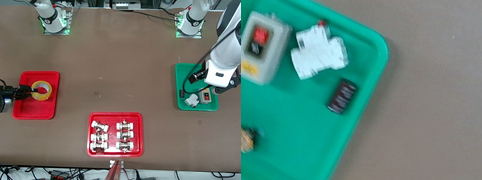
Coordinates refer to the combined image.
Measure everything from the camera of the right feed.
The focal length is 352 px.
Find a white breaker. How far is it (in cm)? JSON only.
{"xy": [318, 52], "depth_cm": 53.0}
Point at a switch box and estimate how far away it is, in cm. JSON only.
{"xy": [258, 46], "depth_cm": 52.4}
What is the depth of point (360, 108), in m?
0.54
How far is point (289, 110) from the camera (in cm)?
58.1
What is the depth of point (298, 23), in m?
0.55
